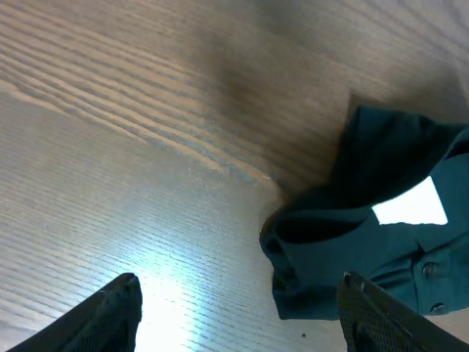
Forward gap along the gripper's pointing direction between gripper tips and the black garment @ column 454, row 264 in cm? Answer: 11.7
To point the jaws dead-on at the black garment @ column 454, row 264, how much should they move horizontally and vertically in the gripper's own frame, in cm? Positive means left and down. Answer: -16.5, 9.5
